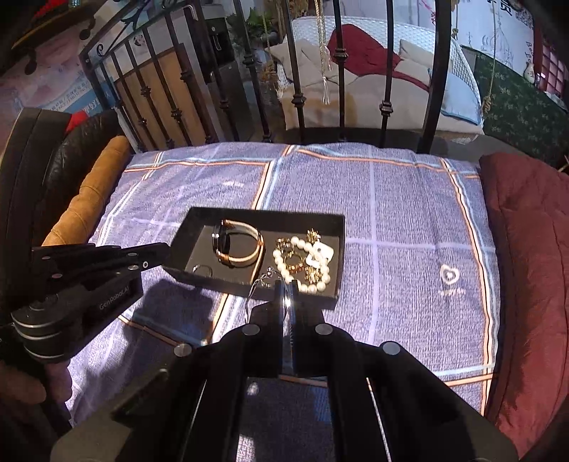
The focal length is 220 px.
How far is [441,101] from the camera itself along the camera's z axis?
0.339 meters

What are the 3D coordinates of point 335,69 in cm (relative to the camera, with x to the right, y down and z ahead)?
(29.2, -90.1, 95.6)

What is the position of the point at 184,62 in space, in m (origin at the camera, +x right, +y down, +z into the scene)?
(-0.297, -0.501, 0.460)

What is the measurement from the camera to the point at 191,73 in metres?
0.502

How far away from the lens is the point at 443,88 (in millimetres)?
311

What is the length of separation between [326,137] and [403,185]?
832 millimetres

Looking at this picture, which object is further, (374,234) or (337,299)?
(374,234)

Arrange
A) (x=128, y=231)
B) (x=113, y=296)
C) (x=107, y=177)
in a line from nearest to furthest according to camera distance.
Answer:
1. (x=113, y=296)
2. (x=128, y=231)
3. (x=107, y=177)

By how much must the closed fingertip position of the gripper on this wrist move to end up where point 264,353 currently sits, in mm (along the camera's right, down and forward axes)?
(-8, 11, -56)

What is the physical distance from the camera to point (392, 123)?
0.828 meters

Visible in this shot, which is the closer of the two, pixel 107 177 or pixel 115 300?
pixel 115 300

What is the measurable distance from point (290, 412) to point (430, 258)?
0.229 meters

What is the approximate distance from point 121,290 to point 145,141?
1.000 metres

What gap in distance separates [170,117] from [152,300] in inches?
27.89

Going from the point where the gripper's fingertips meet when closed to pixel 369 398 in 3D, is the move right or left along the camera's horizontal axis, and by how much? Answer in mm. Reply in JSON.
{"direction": "right", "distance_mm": 23}

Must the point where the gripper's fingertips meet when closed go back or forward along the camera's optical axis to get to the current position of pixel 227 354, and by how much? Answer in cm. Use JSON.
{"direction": "back", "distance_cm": 6.4}

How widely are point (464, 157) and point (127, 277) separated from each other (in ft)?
5.428

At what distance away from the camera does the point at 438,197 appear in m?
0.259

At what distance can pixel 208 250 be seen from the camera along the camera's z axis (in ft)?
0.911

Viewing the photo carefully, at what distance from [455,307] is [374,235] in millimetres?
135

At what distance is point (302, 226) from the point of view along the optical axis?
10.19 inches

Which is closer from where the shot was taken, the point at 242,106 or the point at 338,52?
the point at 338,52

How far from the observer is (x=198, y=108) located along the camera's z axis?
599 millimetres

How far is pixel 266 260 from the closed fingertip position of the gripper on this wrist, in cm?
12.8

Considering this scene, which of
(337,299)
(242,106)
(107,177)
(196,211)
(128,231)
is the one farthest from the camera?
(242,106)

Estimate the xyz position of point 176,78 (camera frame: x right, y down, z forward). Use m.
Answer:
(-0.341, -0.486, 0.512)

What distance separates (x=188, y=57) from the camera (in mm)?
466
